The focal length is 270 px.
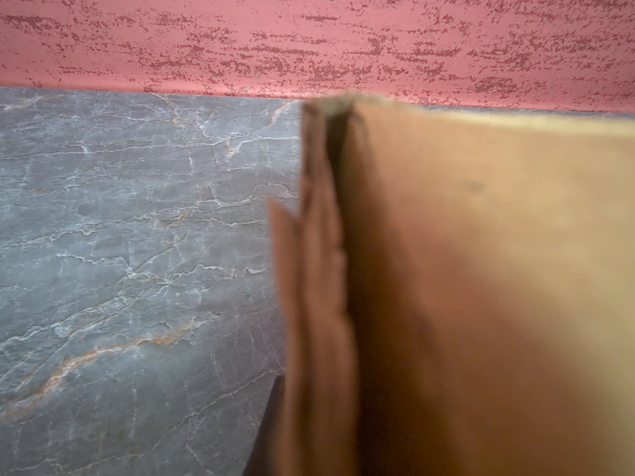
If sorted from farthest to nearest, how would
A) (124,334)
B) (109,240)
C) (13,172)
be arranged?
1. (13,172)
2. (109,240)
3. (124,334)

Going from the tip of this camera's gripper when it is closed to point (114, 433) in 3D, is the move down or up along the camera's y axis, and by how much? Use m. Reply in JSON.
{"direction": "down", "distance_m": 0.047}

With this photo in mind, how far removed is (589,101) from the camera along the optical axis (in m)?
0.37

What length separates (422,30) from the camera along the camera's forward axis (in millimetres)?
290

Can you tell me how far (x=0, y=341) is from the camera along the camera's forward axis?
146mm

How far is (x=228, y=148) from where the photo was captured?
10.03 inches

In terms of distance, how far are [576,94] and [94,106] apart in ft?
1.86

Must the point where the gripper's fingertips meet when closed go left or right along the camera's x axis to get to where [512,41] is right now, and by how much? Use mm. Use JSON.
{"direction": "right", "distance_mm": 216}

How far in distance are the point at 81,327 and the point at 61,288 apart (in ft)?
0.11

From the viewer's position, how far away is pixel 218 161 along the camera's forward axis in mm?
244

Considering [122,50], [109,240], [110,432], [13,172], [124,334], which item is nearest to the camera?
[110,432]

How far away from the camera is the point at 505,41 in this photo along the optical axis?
12.07 inches

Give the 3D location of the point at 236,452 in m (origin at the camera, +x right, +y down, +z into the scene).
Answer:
(-0.043, 0.105, 0.137)

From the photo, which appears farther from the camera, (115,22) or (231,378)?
(115,22)

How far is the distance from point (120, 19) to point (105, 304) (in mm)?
275

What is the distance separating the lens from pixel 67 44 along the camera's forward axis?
0.27 meters

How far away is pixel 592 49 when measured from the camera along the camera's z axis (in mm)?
322

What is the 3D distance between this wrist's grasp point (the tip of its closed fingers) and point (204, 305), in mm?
105

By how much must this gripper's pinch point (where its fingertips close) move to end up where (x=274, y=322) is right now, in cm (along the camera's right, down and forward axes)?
(-1.9, 0.2, 8.1)

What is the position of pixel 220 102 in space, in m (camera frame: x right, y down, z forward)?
(-0.110, -0.142, 0.290)

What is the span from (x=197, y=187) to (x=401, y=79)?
0.27 meters

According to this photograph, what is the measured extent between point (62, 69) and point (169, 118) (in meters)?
0.16

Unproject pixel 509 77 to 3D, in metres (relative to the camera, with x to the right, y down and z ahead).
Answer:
(0.224, -0.178, 0.339)

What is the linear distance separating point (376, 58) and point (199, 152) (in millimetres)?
220

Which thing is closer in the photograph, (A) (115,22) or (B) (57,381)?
(B) (57,381)

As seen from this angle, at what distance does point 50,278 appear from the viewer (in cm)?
16.9

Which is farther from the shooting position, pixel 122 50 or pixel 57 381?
pixel 122 50
